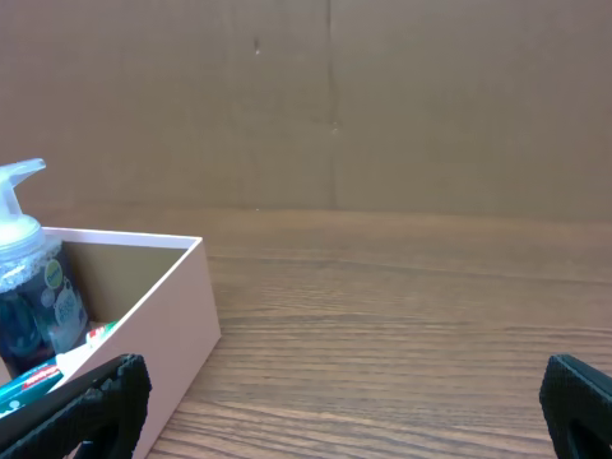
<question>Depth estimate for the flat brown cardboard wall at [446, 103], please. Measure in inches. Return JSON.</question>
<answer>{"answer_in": 20.9}</answer>
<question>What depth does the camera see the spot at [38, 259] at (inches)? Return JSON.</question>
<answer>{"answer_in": 13.1}</answer>
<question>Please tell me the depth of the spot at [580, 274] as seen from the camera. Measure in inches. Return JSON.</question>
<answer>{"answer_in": 17.4}</answer>
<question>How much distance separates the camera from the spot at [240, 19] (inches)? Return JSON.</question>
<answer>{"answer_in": 21.3}</answer>
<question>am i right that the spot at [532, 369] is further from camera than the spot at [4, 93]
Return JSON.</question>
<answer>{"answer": false}</answer>
